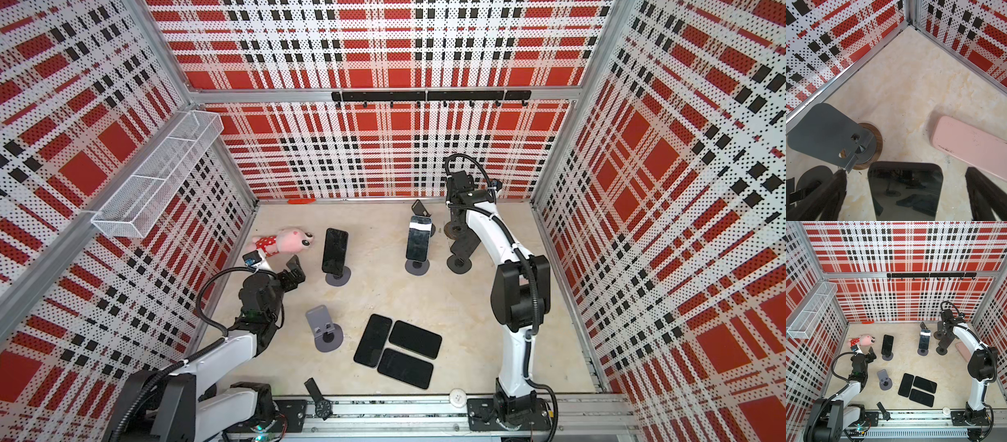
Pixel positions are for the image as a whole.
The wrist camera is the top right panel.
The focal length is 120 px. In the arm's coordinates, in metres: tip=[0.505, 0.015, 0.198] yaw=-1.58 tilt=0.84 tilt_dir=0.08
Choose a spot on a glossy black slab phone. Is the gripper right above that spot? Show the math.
Glossy black slab phone: pixel (905, 191)
Where the gripper would land: (906, 175)
Error right in the picture ≈ -0.003 m
Error up in the picture ≈ -0.015 m
Picture right, in the arm's axes = (cos(yaw), sin(yaw)) = (cos(-1.58), sin(-1.58)) = (-0.009, -1.000)
Picture up, in the arm's axes = (-sin(yaw), cos(yaw)) = (1.000, -0.009)
Move = error right × picture right + error up × picture up = -0.003 × (-0.009, -1.000) + (-0.015) × (1.000, -0.009) = (-0.015, 0.003) m
Goal = tip + move = (0.505, 0.015) + (-0.015, 0.003) = (0.490, 0.018) m
Distance to move = √((-0.015)² + 0.003²) = 0.015 m
Lined up (within 0.02 m)? 0.015 < 0.02, so yes
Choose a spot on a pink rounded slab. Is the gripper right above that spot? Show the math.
Pink rounded slab: pixel (976, 149)
Where the gripper would land: (906, 175)
Error right in the picture ≈ 0.123 m
Error up in the picture ≈ 0.028 m
Picture right, in the arm's axes = (cos(yaw), sin(yaw)) = (cos(-1.58), sin(-1.58)) = (-0.009, -1.000)
Picture up, in the arm's axes = (-sin(yaw), cos(yaw)) = (1.000, -0.009)
Move = error right × picture right + error up × picture up = 0.123 × (-0.009, -1.000) + 0.028 × (1.000, -0.009) = (0.027, -0.123) m
Goal = tip + move = (0.505, 0.015) + (0.027, -0.123) = (0.532, -0.108) m
Distance to move = √(0.027² + (-0.123)²) = 0.126 m
Lined up (within 0.02 m)? 0.126 ≥ 0.02, so no
